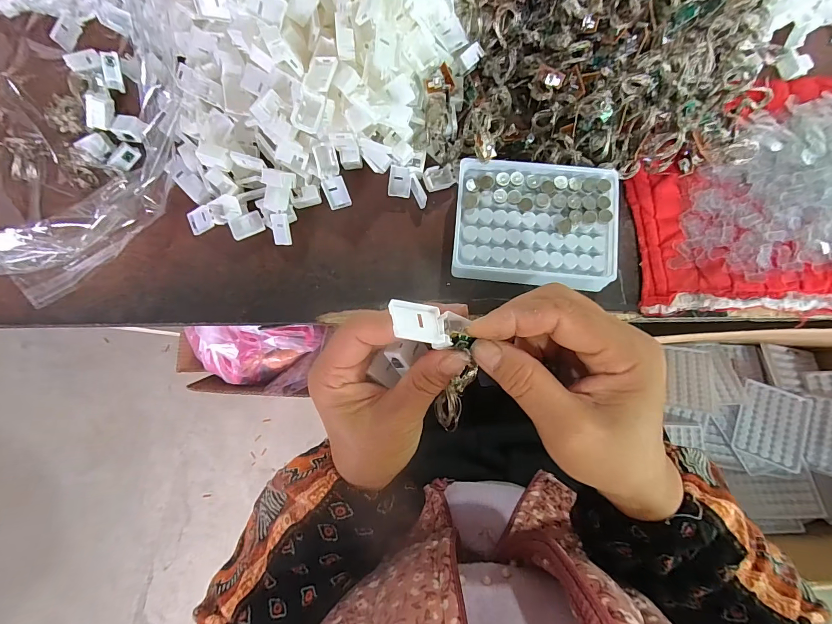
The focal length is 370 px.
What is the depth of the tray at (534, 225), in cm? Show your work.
Endpoints: (454, 225), (618, 225)
Physical size ≈ 14.0 cm
Size in the image = 618 − 454 = 164 px
Distance from the camera = focal length × physical size / size in the image = 370 × 14.0 / 164 = 31.6 cm
